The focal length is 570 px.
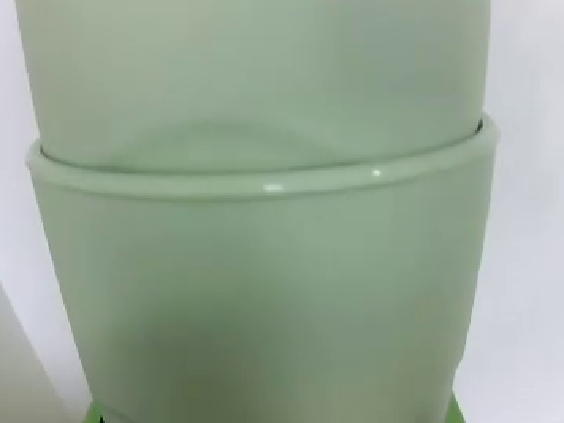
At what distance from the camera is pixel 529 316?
25.1 cm

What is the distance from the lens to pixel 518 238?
9.97 inches

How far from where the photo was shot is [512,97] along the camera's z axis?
252 mm

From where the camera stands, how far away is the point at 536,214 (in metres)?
0.255

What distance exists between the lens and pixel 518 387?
24.8 cm

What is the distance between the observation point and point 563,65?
25.0cm

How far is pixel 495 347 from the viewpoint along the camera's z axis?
0.815 feet

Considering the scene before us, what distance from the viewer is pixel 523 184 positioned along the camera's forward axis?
0.255m

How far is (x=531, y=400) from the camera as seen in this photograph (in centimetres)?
24.8

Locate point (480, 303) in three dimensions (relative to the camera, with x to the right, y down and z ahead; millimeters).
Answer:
(92, 42, 250)

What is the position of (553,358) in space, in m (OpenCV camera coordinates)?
(0.133, 0.071, 0.250)

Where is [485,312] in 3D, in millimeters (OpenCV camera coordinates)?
(95, 46, 250)
